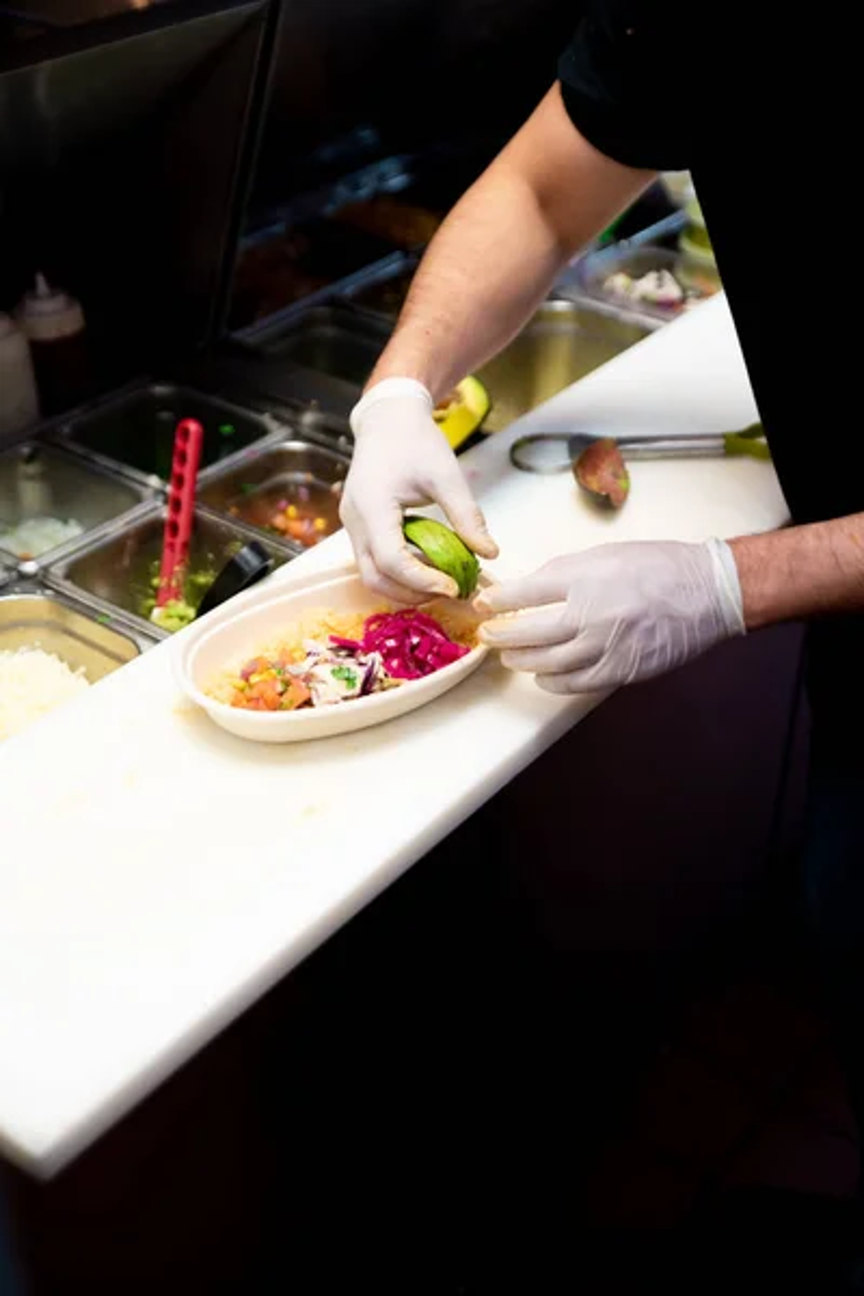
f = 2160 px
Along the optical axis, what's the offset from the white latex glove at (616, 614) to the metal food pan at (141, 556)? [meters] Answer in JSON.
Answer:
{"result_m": 0.3}
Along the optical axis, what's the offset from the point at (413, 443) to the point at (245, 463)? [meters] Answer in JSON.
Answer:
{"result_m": 0.3}
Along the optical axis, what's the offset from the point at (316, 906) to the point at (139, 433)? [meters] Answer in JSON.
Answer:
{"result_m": 0.6}
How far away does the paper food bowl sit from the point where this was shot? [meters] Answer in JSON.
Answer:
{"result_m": 1.5}
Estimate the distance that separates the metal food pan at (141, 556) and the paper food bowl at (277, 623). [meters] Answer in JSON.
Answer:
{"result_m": 0.3}
